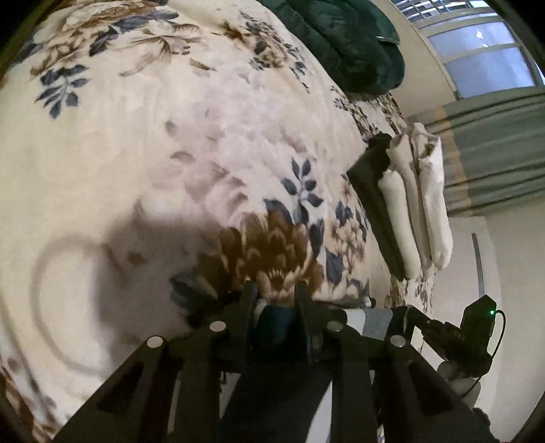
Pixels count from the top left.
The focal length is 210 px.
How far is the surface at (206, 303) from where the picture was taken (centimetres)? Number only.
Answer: 14.1
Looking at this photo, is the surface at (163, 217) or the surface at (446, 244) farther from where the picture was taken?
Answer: surface at (446, 244)
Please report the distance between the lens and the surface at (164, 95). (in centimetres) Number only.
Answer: 13.6
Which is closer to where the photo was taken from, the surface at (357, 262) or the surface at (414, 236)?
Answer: surface at (357, 262)
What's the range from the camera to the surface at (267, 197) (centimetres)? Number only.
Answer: 20.1
